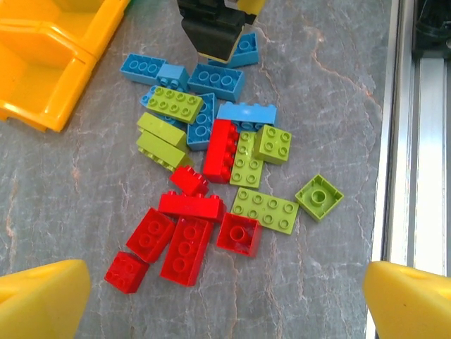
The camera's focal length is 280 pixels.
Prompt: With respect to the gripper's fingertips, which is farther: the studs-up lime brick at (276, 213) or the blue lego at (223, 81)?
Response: blue lego

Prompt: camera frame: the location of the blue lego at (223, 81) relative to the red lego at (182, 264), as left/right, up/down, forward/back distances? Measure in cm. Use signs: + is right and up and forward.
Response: [4.0, 20.0, 6.4]

